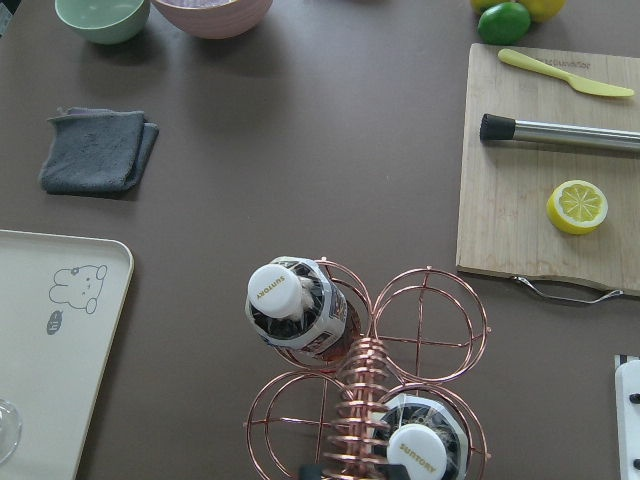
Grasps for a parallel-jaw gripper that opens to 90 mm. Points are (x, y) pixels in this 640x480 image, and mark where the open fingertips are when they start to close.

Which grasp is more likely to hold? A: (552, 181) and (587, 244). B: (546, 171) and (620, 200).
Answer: A

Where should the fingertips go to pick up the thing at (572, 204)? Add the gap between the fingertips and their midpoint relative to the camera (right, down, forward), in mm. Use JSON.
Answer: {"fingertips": [[545, 187], [605, 233]], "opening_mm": 82, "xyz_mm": [292, -38, 534]}

